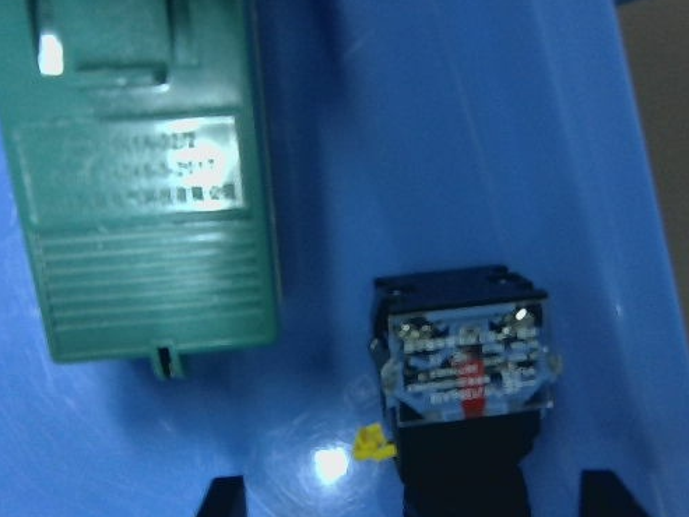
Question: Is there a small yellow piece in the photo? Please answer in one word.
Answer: Yes

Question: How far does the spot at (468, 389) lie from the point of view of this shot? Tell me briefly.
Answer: Roughly 133 mm.

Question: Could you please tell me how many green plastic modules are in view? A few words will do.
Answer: One green module

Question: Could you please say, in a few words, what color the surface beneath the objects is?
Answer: Blue

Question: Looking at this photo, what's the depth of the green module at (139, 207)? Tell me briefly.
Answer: 116 mm from the camera.

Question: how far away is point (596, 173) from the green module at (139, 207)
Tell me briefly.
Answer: Straight line: 86 mm.

